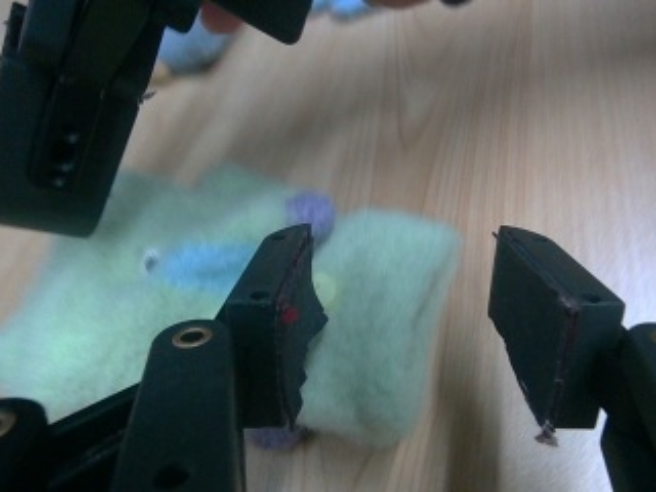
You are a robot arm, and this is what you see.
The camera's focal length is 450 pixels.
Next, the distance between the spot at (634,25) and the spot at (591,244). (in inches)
4.5 inches
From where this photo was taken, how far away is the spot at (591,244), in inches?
5.2 inches
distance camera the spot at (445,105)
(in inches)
7.2 inches
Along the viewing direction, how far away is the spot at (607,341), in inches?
2.6 inches
